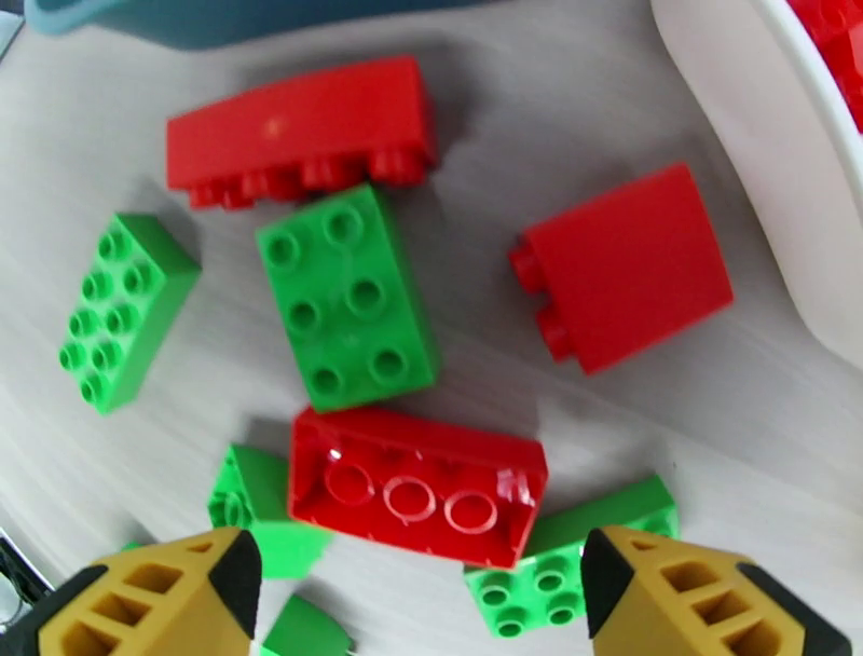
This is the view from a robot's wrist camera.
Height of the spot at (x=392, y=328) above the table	0.019 meters
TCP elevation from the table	0.039 meters
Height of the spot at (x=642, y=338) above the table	0.031 meters
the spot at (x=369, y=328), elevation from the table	0.019 meters
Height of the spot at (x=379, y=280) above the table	0.022 meters
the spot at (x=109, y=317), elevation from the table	0.021 meters
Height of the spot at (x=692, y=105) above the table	0.000 meters
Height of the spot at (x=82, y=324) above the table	0.023 meters
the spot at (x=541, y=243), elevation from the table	0.030 meters
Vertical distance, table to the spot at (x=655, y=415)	0.000 meters
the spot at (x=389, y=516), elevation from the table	0.019 meters
